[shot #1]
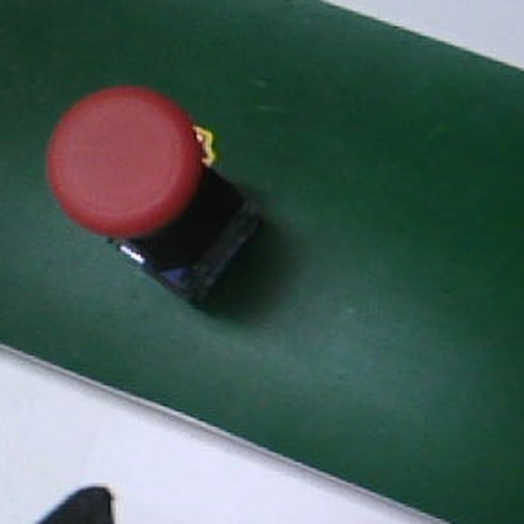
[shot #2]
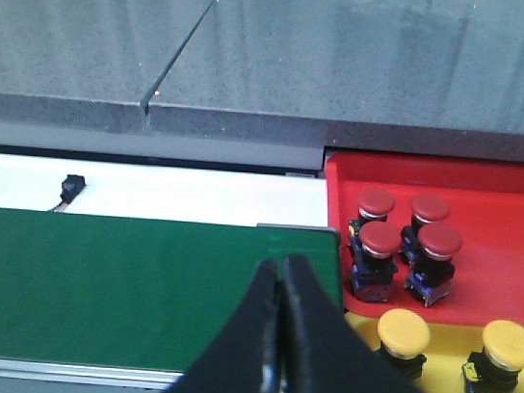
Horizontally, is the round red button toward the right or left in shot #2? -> Right
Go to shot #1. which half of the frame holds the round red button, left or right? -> Left
